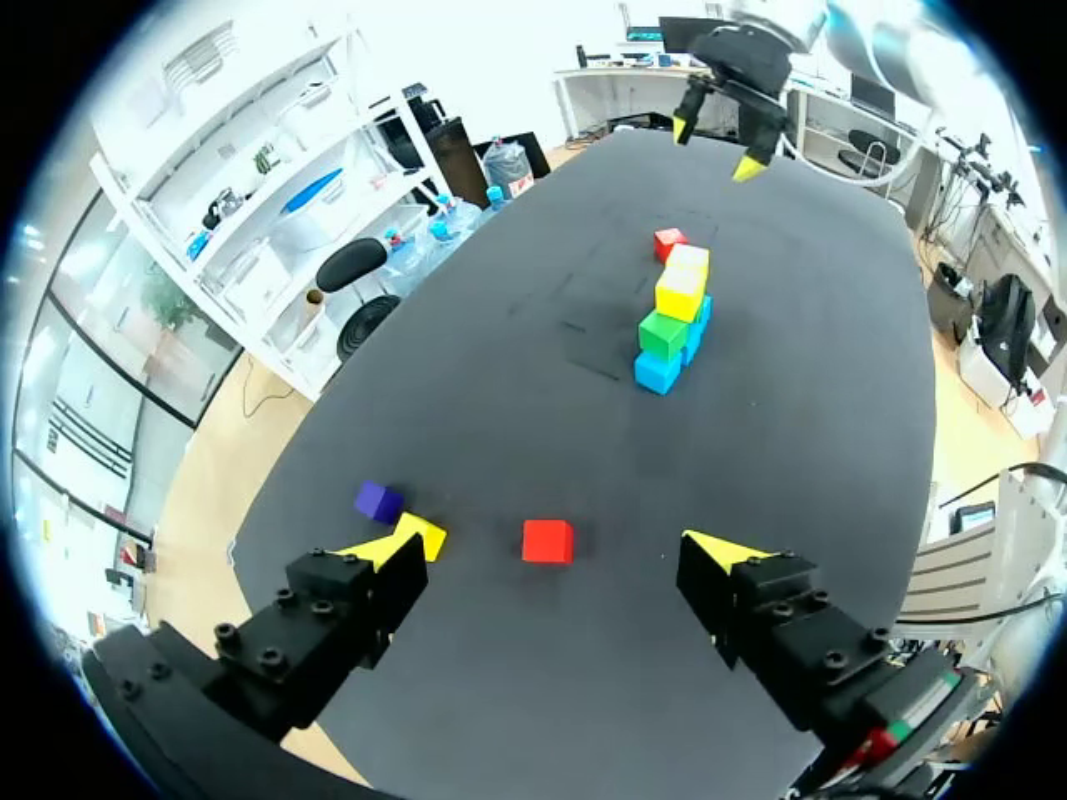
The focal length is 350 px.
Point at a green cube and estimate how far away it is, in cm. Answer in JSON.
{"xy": [661, 334], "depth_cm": 25.7}
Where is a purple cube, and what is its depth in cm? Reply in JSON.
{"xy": [375, 500], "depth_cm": 27.9}
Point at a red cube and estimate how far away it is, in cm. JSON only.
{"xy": [546, 537], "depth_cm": 23.4}
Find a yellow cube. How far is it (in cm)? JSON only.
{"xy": [679, 287], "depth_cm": 23.8}
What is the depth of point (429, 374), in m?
0.375
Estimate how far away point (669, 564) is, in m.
0.231
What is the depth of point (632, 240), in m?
0.409
